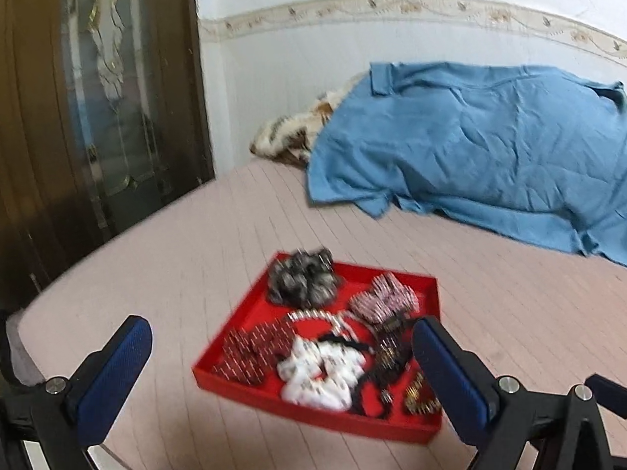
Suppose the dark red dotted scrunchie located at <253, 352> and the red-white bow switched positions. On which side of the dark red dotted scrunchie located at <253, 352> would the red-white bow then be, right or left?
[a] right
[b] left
[b] left
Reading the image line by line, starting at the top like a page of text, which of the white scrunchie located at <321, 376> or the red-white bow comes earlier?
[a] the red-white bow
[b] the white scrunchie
[a] the red-white bow
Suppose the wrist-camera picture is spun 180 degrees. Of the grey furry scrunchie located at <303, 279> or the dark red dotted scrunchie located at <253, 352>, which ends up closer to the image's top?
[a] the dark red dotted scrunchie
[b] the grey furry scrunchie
[a] the dark red dotted scrunchie
